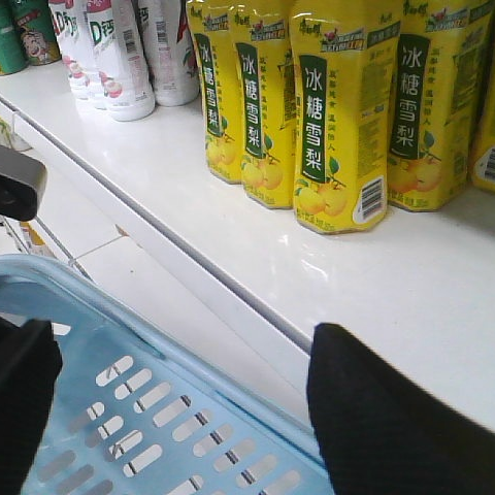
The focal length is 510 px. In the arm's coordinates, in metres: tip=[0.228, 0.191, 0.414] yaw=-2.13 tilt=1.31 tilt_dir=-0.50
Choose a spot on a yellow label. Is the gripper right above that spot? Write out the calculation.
Yellow label: pixel (344, 46)
Where the gripper would land: below the image
Error right in the image: about 0.092 m
Error up in the image: about 0.226 m
Image right, in the arm's axes = (cos(yaw), sin(yaw)) = (cos(-2.13), sin(-2.13)) = (-0.531, -0.848)
Image up, in the arm's axes = (-sin(yaw), cos(yaw)) = (0.848, -0.531)
Move = error right * image right + error up * image up = 0.092 * (-0.531, -0.848) + 0.226 * (0.848, -0.531) = (0.143, -0.198) m
New position = tip + move = (0.228, 0.191) + (0.143, -0.198) = (0.371, -0.007) m
Length of the move = sqrt(0.143^2 + (-0.198)^2) = 0.244 m
Lined up (within 0.02 m)? 0.244 >= 0.02, so no
